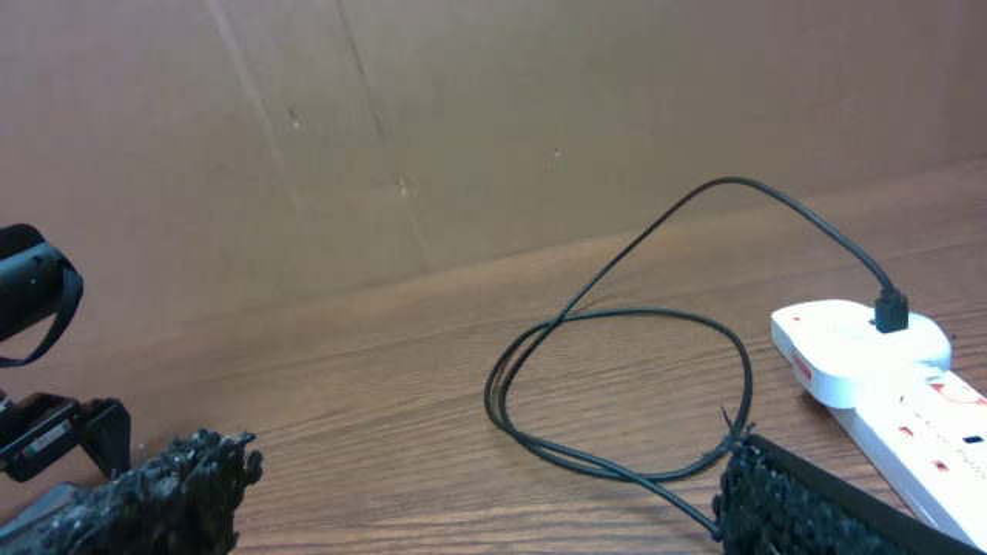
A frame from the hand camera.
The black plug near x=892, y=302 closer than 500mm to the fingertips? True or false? True.
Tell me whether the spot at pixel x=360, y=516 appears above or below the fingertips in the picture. Below.
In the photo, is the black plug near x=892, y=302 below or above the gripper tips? Above.
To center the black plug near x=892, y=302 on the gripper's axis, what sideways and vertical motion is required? Right: 212mm and down: 51mm.
